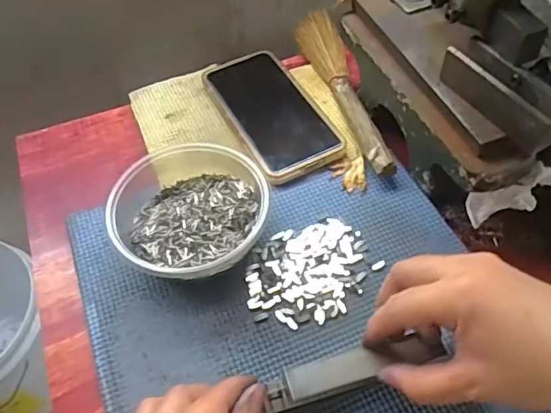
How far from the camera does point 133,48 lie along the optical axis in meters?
0.693

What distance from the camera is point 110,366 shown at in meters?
0.347

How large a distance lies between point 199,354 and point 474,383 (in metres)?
0.176

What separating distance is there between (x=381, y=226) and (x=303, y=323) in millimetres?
102

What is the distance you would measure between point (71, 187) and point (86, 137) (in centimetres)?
5.7

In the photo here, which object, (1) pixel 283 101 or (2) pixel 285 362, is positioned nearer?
(2) pixel 285 362

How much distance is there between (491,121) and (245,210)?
18.3cm

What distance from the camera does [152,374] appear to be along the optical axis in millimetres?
344

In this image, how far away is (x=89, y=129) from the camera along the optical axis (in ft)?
1.638

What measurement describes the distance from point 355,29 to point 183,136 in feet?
0.590

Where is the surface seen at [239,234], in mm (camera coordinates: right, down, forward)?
(-26, 20, 375)

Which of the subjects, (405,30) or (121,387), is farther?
(405,30)

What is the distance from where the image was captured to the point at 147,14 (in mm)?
674

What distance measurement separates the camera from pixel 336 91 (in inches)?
19.16

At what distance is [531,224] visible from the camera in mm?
396

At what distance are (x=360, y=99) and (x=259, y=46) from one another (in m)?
0.264

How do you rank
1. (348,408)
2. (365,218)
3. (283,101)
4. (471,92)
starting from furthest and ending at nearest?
1. (283,101)
2. (365,218)
3. (471,92)
4. (348,408)

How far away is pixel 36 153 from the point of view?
0.482 metres

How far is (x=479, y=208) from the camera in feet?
1.260

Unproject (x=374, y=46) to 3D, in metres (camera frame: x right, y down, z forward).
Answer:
(0.083, -0.134, 0.434)

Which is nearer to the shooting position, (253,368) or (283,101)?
(253,368)

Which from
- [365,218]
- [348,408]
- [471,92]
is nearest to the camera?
[348,408]

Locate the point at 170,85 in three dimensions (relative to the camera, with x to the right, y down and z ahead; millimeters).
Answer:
(-106, -121, 521)
